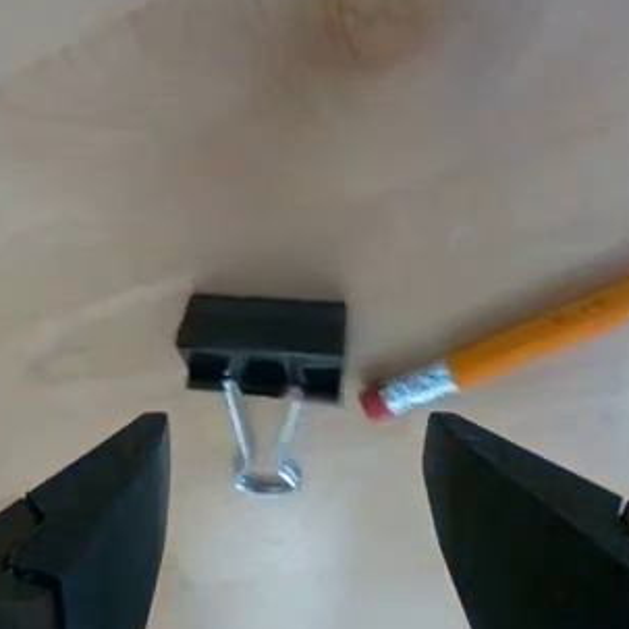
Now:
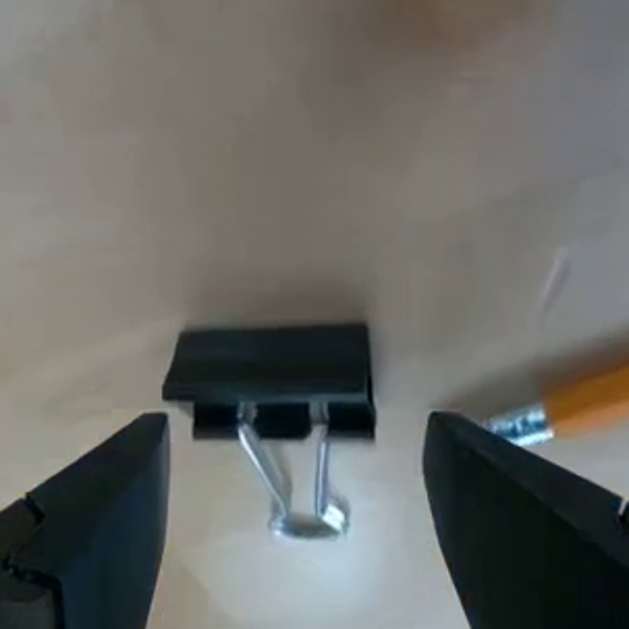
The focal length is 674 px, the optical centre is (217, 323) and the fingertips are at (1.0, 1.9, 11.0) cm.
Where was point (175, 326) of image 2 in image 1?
[168, 291]
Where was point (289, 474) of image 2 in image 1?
[254, 427]
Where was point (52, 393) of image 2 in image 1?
[40, 353]
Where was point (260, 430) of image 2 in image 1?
[243, 388]
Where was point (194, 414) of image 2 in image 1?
[189, 365]
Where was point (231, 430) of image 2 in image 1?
[218, 386]
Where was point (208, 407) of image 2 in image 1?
[202, 362]
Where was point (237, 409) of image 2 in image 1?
[227, 367]
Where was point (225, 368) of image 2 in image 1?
[224, 330]
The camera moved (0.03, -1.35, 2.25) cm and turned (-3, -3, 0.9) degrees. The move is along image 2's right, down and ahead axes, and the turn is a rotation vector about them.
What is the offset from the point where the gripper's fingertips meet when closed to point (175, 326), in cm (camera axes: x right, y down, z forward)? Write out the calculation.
Same point in image 1: (168, 291)
Lens distortion: small
Corrected for the turn = (168, 291) rotated by (3, 3, -0.9) degrees = (202, 256)
Shift in y = 256 - 326 = -70 px
Pixels from centre = 256 - 323 = -67 px
Depth = (focal length · move down - pixels from centre · move ahead) / shift = (674 · (-1.35) - (-67) · 2.25) / (-70) = (-909.9 - (-150.75)) / (-70) = -759.15 / (-70) = 10.8 cm
Right of the camera = (x - centre x) · depth / focal length = (175 - 217) · 10.8 / 674 = -0.7 cm
Down from the camera = (y - centre y) · depth / focal length = (326 - 323) · 10.8 / 674 = 0.0 cm
Offset = (right, down, depth) - fingertips = (-0.7, 0.0, 10.8) - (1.0, 1.9, 11.0) = (-1.7, -1.9, -0.2) cm
Between the fingers? no
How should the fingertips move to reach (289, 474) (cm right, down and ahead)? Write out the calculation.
Same point in image 1: (254, 427)
Lens distortion: small
Corrected for the turn = (254, 427) rotated by (3, 3, -0.9) degrees = (291, 391)
Shift in y = 391 - 474 = -83 px
Pixels from centre = 391 - 323 = 68 px
Depth = (focal length · move down - pixels from centre · move ahead) / shift = (674 · (-1.35) - 68 · 2.25) / (-83) = (-909.9 - 153) / (-83) = -1062.9 / (-83) = 12.8 cm
Right of the camera = (x - centre x) · depth / focal length = (289 - 217) · 12.8 / 674 = 1.4 cm
Down from the camera = (y - centre y) · depth / focal length = (474 - 323) · 12.8 / 674 = 2.9 cm
Offset = (right, down, depth) - fingertips = (1.4, 2.9, 12.8) - (1.0, 1.9, 11.0) = (0.4, 1.0, 1.8) cm
Between the fingers? maybe
